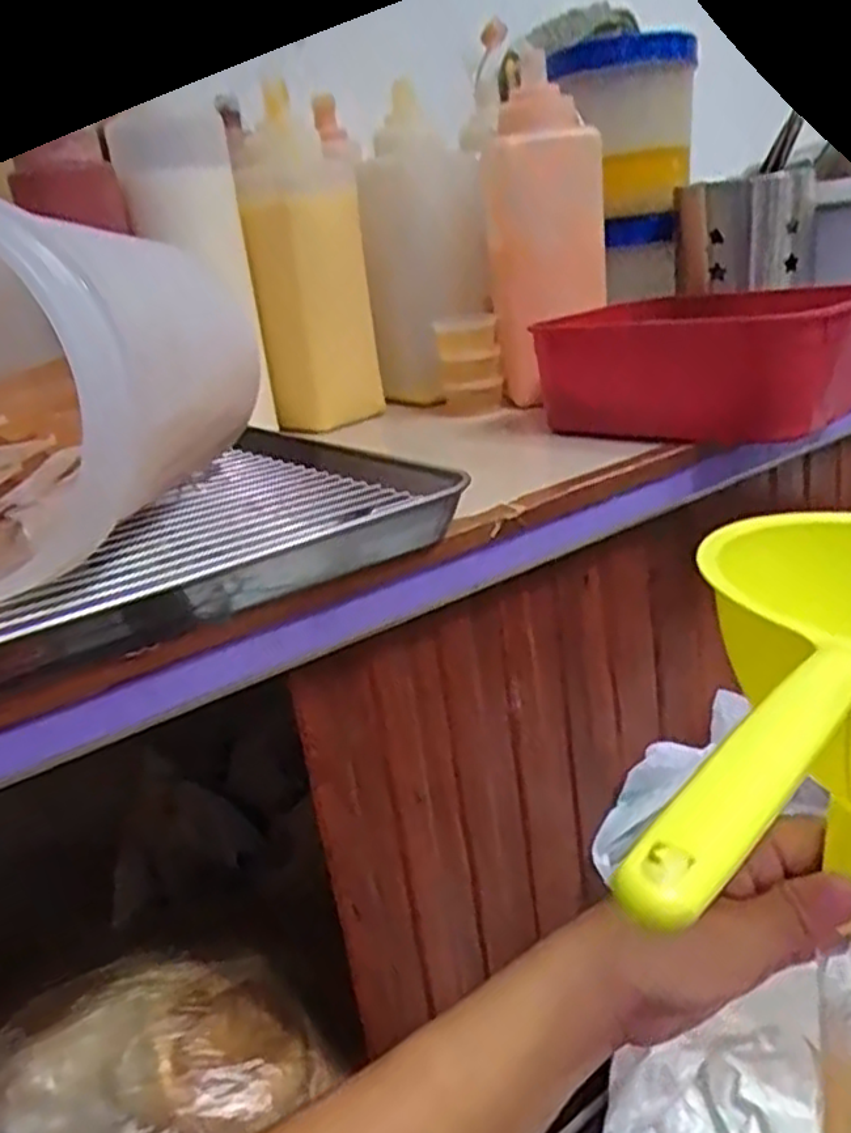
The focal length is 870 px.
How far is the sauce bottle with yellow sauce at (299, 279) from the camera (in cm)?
67.0
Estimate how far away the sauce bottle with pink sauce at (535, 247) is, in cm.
66.3
